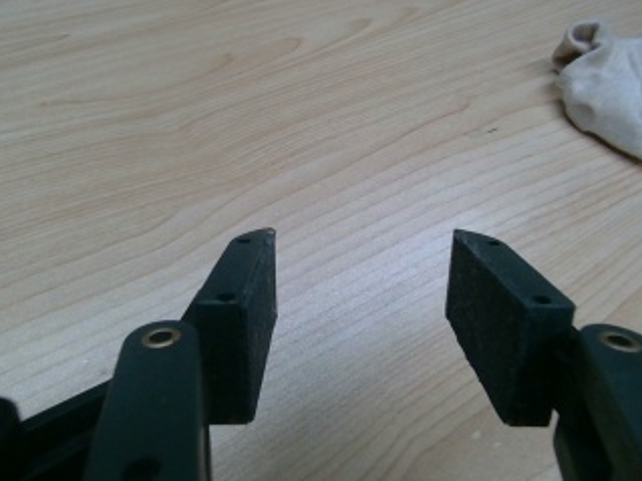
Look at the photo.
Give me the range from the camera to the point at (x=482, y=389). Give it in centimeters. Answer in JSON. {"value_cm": 13.9}
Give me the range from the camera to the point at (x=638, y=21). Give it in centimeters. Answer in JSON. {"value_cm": 28.6}
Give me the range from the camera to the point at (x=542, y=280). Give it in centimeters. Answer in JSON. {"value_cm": 7.8}
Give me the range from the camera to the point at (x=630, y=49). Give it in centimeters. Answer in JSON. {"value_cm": 22.7}
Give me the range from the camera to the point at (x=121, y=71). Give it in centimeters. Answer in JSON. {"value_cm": 22.5}
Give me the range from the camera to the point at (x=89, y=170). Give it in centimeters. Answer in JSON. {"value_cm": 18.4}
